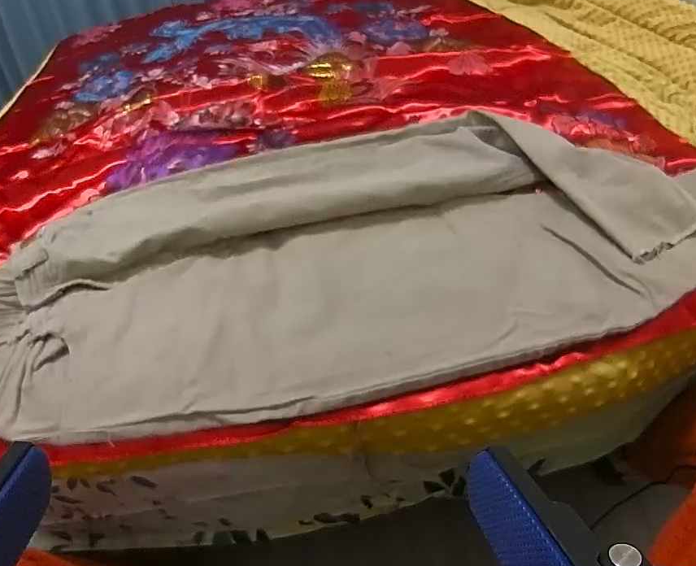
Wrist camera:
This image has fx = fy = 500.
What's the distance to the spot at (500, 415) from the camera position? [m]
around 0.370 meters

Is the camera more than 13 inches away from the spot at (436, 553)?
yes

